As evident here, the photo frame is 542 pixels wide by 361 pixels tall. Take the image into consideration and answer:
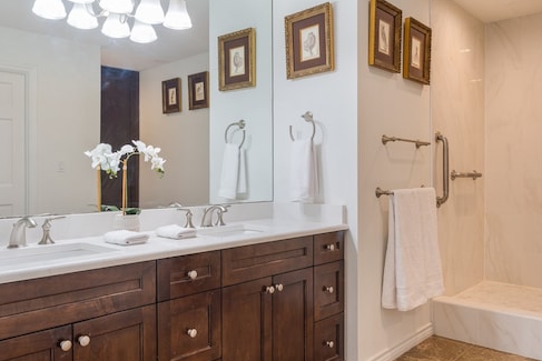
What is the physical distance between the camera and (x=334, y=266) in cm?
239

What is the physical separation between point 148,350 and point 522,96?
11.3 feet

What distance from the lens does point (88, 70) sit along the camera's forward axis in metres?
2.07

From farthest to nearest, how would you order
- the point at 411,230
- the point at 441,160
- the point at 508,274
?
the point at 508,274 → the point at 441,160 → the point at 411,230

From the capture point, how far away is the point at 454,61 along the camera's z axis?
11.1 ft

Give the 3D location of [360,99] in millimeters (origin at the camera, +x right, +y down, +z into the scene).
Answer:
(460, -420, 2402)

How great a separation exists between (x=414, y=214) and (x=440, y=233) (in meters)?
0.69

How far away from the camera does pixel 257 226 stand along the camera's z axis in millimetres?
2491

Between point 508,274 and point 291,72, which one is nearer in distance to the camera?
point 291,72

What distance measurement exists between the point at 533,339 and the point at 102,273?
97.7 inches

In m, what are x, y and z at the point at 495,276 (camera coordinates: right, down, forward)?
(1.85, 0.79, 3.81)

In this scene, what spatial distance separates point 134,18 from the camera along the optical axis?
222 centimetres

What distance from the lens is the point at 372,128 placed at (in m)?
2.49

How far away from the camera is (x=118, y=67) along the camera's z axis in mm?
2179

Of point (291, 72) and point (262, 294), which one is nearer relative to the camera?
point (262, 294)

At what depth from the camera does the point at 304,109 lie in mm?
2620

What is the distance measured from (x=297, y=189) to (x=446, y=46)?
1692 mm

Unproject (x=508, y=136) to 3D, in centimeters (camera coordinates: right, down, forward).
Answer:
(192, -36, 377)

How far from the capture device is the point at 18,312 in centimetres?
129

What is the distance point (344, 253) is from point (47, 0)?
1.82 m

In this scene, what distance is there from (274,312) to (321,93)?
47.1 inches

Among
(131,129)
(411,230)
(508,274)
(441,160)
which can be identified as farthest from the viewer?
(508,274)

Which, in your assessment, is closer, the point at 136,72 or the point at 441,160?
the point at 136,72
